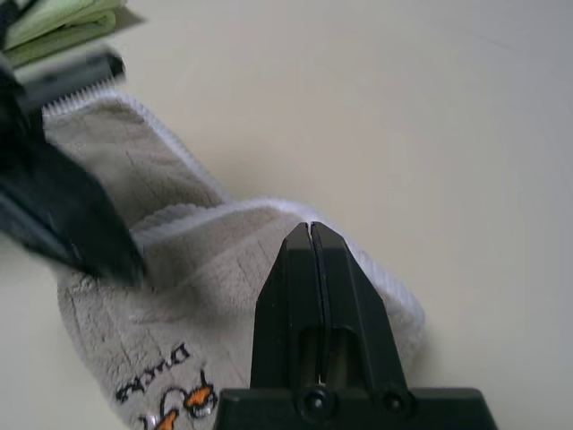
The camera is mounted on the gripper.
- From where this photo was taken, how far away is pixel (161, 217)?
- 22.1 centimetres
- Camera-wise, pixel (36, 388) or pixel (462, 161), which is closer?
- Pixel (36, 388)
- Tell me the distance from the camera to pixel (159, 277).
- 20.3 centimetres
- What distance is there between pixel (497, 353) and pixel (159, 277)?
- 17.9 centimetres
- Tell me how far into the scene pixel (462, 315) sits, measured from the camera.
- 17.6 centimetres
- What's the camera's distance to pixel (183, 366)?
- 18.2 centimetres
